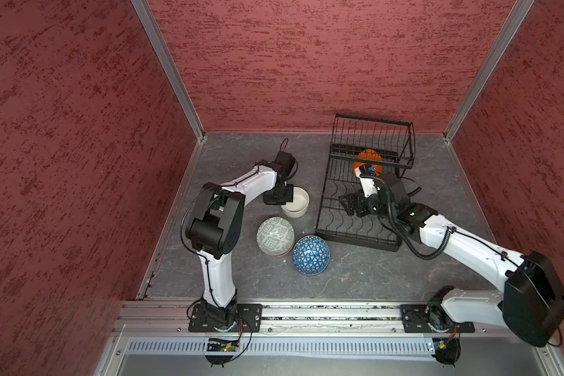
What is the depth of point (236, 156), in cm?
115.3
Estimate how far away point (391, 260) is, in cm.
86.6
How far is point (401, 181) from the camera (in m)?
0.628
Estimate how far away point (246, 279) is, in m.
0.823
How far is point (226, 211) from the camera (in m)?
0.518
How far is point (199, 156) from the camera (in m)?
1.172
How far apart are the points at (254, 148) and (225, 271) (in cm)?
66.5
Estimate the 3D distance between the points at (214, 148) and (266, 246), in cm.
55.7
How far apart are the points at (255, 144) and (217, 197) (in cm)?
64.6
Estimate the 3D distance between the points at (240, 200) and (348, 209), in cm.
34.3
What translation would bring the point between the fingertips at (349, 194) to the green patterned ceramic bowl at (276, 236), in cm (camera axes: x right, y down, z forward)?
-23.9, 14.4, 2.9
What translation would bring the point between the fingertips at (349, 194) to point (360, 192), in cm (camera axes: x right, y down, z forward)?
2.2, -1.7, -8.0
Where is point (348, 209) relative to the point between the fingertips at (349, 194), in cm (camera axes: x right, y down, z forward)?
-1.4, 2.9, -9.2
